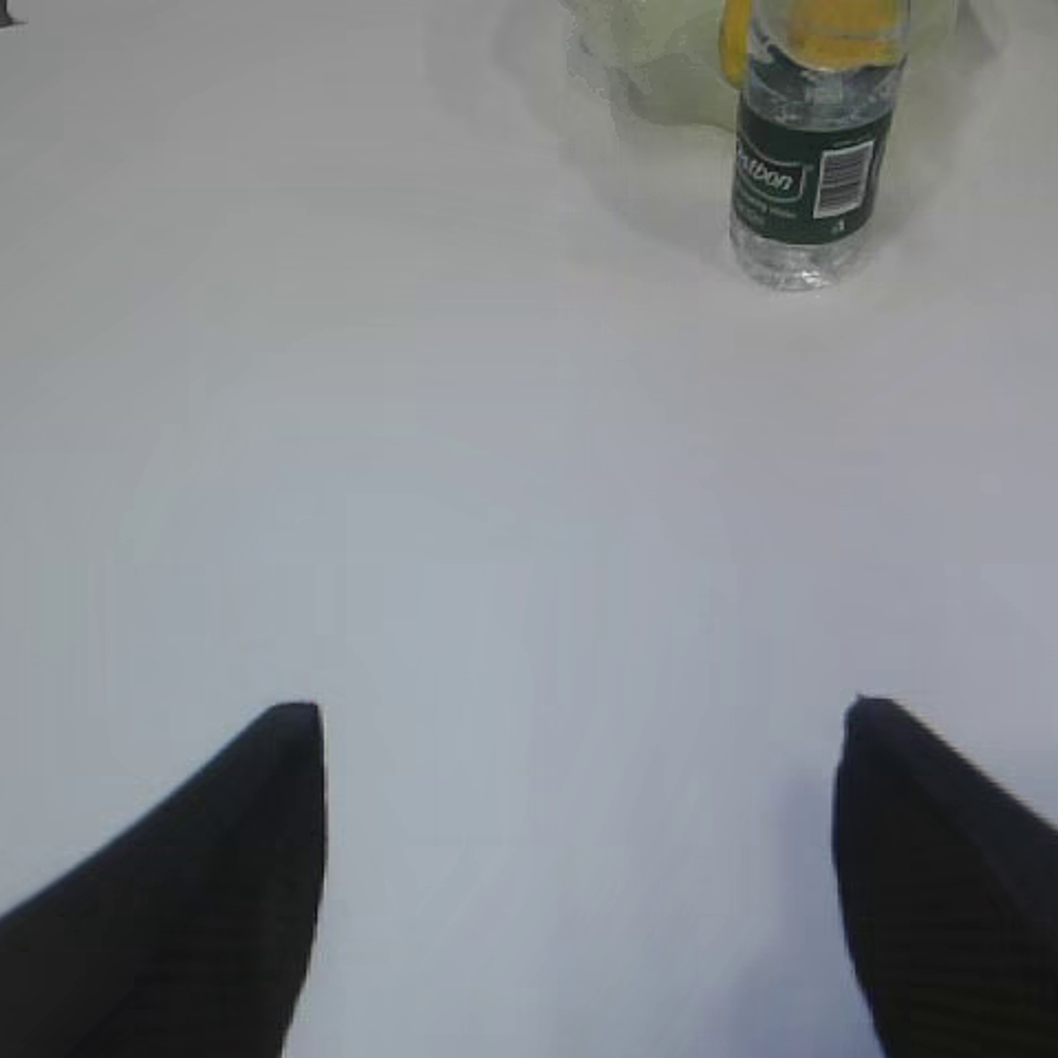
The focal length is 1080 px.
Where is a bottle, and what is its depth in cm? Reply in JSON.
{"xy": [825, 56], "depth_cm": 38.2}
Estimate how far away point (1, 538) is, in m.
0.420
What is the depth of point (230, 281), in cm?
50.0
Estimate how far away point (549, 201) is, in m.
0.516
